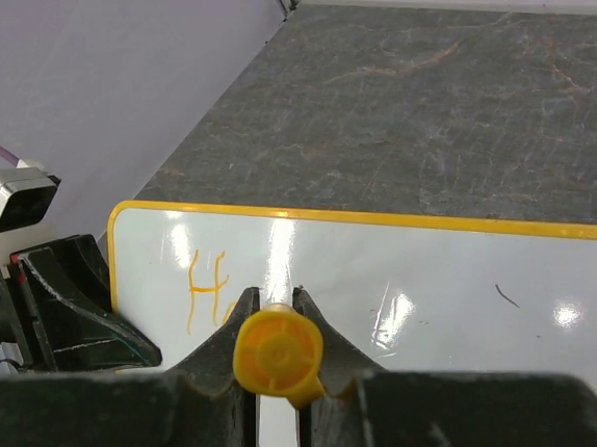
- Would the yellow-capped marker make it through a 3.3cm-wide passage?
- yep
- What depth does the camera see the yellow-capped marker at (cm)? Roughly is fine.
- 8cm
- Camera distance of the board (cm)? Roughly is fine.
- 20cm
